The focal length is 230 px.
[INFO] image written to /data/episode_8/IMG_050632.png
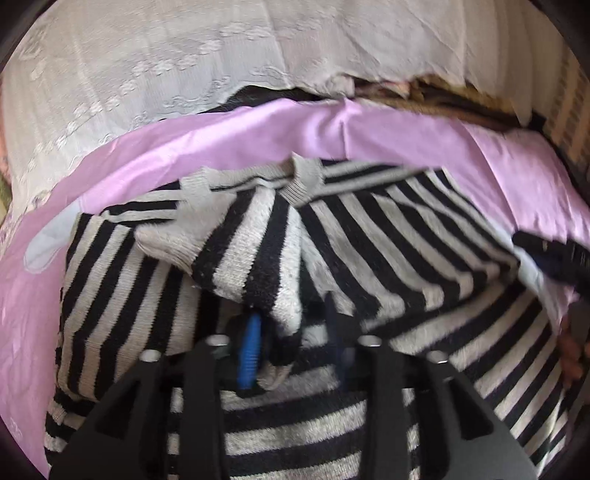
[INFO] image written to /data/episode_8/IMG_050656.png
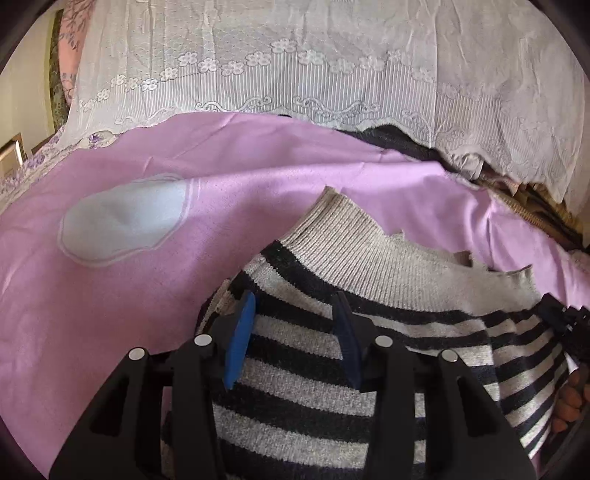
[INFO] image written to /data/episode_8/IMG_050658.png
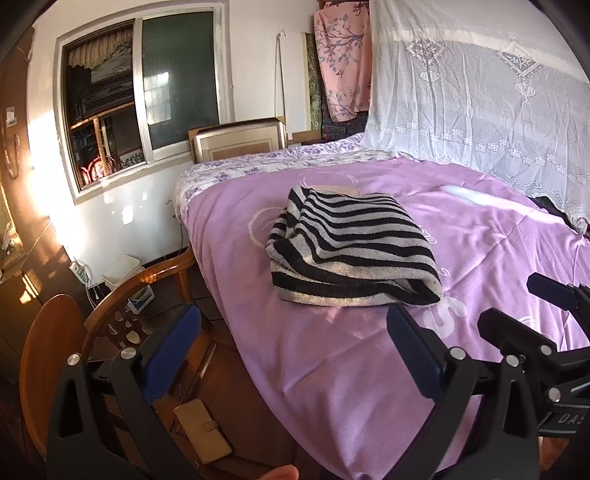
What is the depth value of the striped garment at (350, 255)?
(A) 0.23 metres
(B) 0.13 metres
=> A
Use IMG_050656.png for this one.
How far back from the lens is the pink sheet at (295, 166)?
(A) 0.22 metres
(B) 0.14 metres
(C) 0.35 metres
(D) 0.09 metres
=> A
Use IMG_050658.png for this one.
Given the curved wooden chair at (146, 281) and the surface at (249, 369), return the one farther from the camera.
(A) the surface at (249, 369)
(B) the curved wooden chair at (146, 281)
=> B
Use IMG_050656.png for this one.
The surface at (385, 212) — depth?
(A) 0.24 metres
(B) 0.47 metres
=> A
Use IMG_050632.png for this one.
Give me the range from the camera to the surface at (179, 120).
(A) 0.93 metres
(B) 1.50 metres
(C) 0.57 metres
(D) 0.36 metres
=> D
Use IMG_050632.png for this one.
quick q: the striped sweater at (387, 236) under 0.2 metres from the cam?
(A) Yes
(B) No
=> A
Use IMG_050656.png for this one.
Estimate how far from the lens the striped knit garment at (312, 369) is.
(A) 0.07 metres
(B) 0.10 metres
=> B
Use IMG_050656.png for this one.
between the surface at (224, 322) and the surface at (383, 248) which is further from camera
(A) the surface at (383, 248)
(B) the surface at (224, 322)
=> A
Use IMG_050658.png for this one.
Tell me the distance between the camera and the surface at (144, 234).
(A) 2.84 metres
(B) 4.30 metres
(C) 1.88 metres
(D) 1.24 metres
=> D
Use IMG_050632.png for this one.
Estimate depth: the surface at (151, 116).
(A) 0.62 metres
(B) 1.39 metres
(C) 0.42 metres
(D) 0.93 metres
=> C
